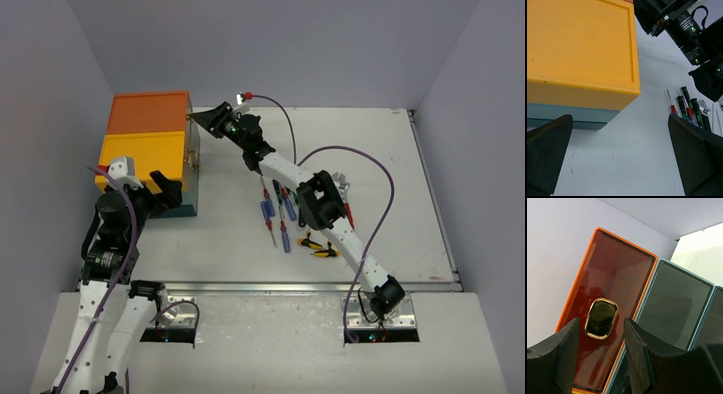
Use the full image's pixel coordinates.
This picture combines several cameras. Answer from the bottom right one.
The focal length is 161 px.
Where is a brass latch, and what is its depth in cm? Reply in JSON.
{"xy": [601, 319], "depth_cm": 14.9}
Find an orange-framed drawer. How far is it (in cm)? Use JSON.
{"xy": [613, 275], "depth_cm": 15.1}
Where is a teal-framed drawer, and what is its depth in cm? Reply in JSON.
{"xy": [674, 304], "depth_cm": 15.4}
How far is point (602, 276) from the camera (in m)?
0.15
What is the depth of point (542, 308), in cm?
49.0
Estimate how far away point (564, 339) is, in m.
0.10
